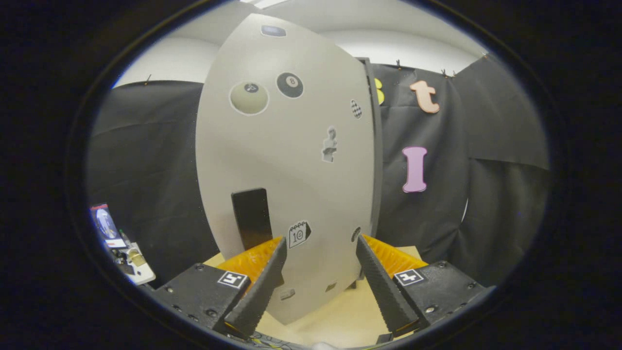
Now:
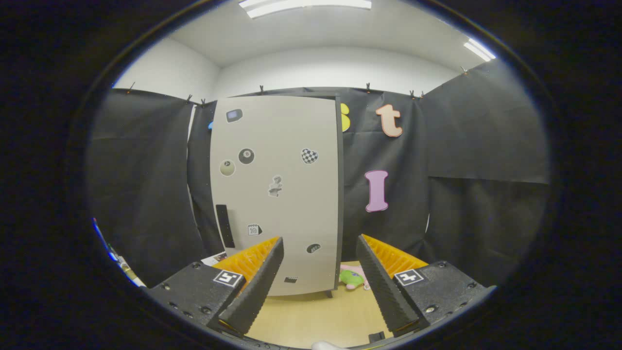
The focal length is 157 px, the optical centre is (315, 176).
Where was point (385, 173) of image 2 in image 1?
[424, 150]
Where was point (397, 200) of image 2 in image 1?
[436, 181]
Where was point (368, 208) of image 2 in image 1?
[405, 188]
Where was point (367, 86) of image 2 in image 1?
[397, 63]
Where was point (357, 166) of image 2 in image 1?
[394, 141]
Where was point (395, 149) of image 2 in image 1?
[434, 127]
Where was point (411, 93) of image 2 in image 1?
[443, 72]
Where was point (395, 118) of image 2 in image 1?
[431, 95]
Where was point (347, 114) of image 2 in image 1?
[380, 89]
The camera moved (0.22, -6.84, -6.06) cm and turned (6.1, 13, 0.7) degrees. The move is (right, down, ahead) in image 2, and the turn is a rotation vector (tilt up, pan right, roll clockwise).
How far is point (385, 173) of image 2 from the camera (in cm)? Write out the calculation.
Match in image 1: (424, 150)
Lens distortion: too large to triangulate
Estimated depth ≈ 97.1 cm
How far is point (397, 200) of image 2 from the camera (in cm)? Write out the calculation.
Match in image 1: (436, 181)
Lens distortion: too large to triangulate
Estimated depth ≈ 96.5 cm
